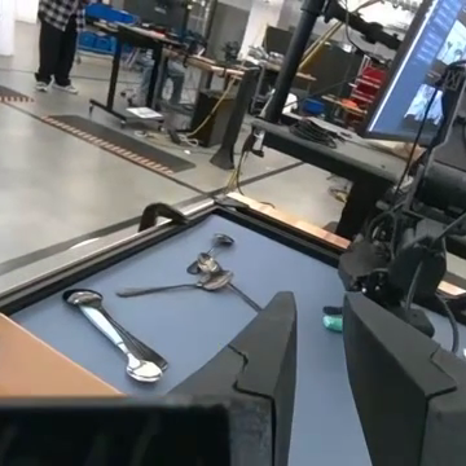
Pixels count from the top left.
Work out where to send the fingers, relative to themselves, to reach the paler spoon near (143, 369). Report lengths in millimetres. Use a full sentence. Getting the fingertips onto the paler spoon near (143, 369) requires moving 156 mm left, 219 mm down and 261 mm forward.
